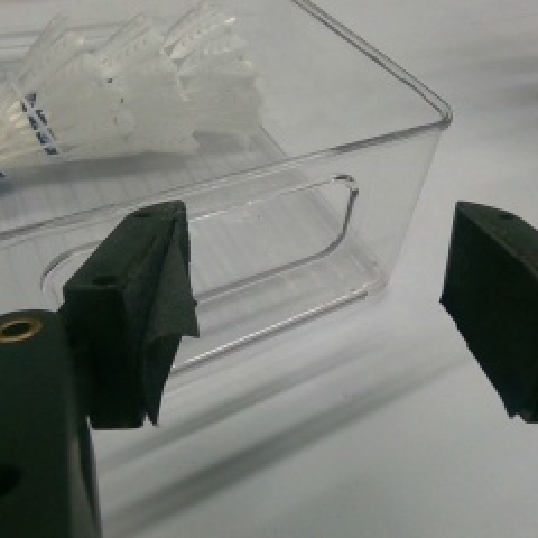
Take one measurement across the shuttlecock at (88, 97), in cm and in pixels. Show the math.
Real span: about 5.0 cm
Edge pixels: (78, 36), (99, 157)
Span in pixels = sqrt((99 - 78)^2 + (157 - 36)^2) = 123 px
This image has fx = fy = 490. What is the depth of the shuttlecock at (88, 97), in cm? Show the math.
Distance = focal length * real span / span in pixels = 490 * 5.0 / 123 = 19.9 cm
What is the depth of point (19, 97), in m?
0.199
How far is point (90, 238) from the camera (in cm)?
10.1
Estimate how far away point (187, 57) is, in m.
0.215
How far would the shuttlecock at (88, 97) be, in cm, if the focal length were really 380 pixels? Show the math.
Distance = focal length * real span / span in pixels = 380 * 5.0 / 123 = 15.4 cm
